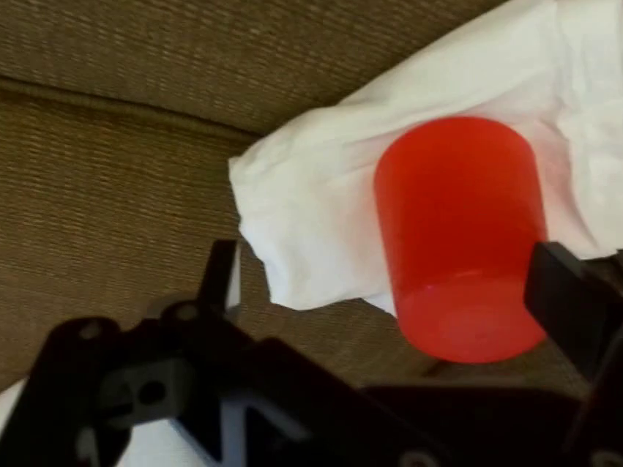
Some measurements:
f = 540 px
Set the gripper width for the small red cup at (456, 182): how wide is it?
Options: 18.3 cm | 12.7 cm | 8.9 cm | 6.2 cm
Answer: 6.2 cm
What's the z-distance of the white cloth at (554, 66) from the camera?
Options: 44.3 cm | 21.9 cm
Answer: 21.9 cm
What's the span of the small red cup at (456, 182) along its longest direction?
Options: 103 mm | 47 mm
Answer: 103 mm
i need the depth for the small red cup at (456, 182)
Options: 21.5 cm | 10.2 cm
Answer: 21.5 cm
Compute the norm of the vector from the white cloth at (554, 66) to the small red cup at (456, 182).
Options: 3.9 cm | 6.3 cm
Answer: 6.3 cm
